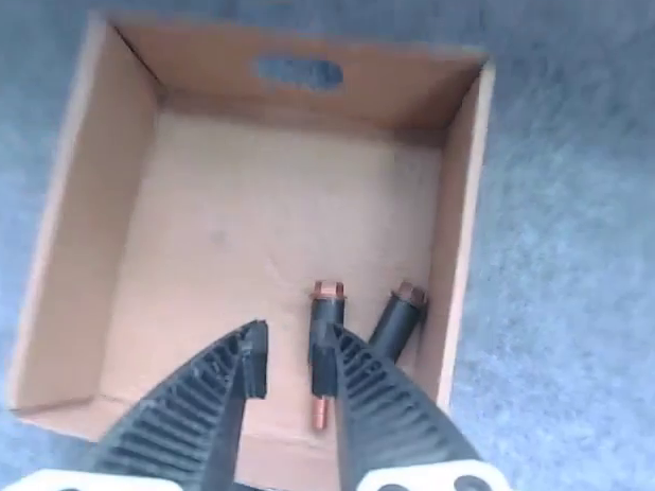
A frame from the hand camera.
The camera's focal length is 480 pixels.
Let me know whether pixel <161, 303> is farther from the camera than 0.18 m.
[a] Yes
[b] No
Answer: [a] Yes
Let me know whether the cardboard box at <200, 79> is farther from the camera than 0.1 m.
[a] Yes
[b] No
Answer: [a] Yes
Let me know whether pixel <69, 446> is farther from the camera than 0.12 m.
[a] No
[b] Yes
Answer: [b] Yes
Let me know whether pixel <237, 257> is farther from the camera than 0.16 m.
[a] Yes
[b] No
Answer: [a] Yes
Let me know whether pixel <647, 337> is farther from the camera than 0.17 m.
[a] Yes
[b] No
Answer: [a] Yes
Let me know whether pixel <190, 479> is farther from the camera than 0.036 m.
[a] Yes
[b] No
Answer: [a] Yes
